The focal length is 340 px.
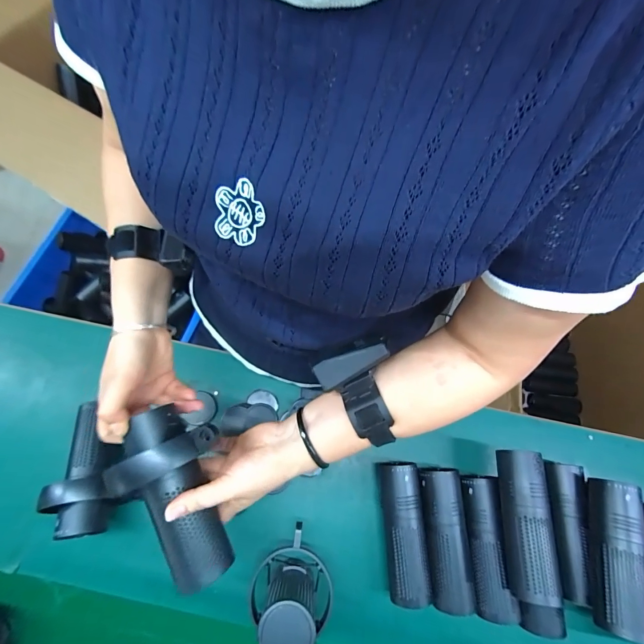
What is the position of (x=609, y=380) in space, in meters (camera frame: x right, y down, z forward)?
(0.927, 0.190, 1.097)

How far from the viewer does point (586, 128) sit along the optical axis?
0.131 m

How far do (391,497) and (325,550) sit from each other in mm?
124

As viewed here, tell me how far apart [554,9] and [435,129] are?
5.1 centimetres

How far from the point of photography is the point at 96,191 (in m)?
0.920

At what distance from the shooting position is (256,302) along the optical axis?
11.72 inches

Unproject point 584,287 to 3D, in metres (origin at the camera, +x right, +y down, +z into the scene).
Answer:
(0.149, -0.019, 0.193)

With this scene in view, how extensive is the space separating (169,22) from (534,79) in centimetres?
17.5

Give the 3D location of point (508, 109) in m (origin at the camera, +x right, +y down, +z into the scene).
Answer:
(0.073, -0.083, 0.133)

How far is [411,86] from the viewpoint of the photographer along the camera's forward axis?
0.144m

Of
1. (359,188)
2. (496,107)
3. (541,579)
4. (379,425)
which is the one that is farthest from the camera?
(541,579)

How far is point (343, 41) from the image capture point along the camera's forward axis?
14.4 cm

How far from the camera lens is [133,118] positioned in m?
0.200

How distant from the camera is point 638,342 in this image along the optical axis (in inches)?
40.25

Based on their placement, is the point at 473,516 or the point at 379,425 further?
the point at 473,516

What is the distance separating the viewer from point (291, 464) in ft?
1.039

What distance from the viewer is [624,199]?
0.501 feet

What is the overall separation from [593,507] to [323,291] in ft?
1.647

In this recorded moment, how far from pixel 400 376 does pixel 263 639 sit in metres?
0.270

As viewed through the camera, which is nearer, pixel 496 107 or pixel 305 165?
pixel 496 107

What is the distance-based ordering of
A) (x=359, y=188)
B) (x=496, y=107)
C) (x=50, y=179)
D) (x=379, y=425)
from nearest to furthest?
(x=496, y=107) < (x=359, y=188) < (x=379, y=425) < (x=50, y=179)

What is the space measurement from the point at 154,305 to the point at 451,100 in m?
0.326

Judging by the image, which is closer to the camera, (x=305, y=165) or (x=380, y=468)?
(x=305, y=165)
